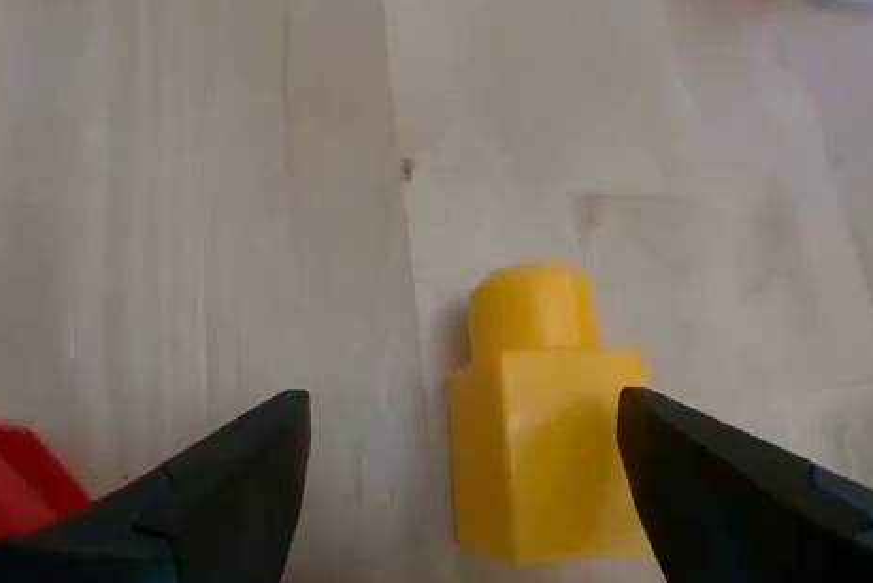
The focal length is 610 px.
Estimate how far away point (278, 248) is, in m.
0.139
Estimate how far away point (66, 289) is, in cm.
12.5
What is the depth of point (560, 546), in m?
0.107
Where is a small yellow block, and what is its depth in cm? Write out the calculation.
Position in the image: (540, 419)
Edges: (543, 262), (550, 562)
Apparent size = sqrt((550 - 543)^2 + (562 - 262)^2) = 300 px
True size ≈ 5.7 cm
Distance from the camera = focal length * true size / apparent size = 610 * 5.7 / 300 = 11.6 cm
